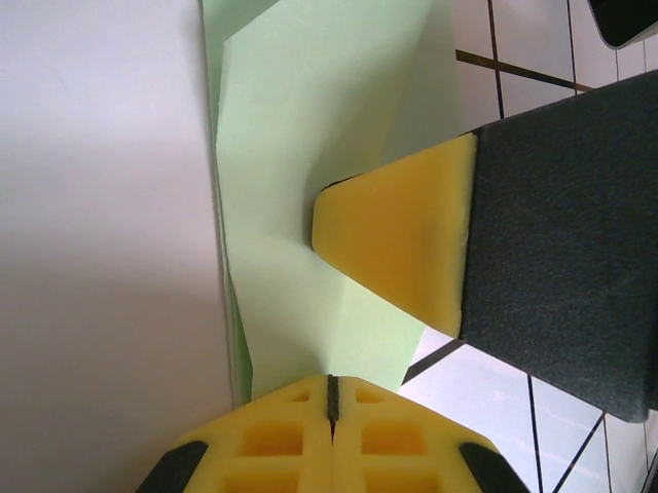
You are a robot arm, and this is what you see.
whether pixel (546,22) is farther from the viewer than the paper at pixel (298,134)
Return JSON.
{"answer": true}
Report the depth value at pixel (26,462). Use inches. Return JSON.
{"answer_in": 2.4}
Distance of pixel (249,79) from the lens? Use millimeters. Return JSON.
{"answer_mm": 87}
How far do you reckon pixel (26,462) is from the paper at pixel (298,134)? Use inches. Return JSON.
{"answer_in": 3.1}
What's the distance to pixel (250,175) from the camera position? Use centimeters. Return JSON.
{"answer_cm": 8.7}
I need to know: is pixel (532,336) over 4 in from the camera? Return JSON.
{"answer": false}
